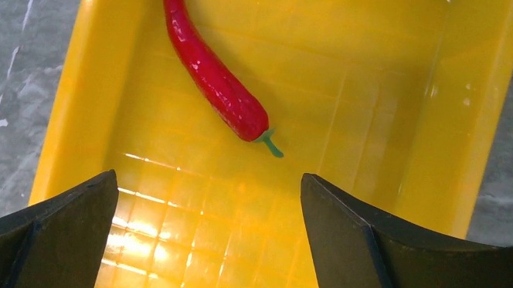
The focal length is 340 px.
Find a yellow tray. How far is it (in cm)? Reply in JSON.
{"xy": [367, 42], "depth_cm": 24.3}
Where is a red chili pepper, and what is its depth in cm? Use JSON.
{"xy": [237, 106], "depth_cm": 22.2}
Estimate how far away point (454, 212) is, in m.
0.181
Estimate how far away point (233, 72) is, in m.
0.251
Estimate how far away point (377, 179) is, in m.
0.243
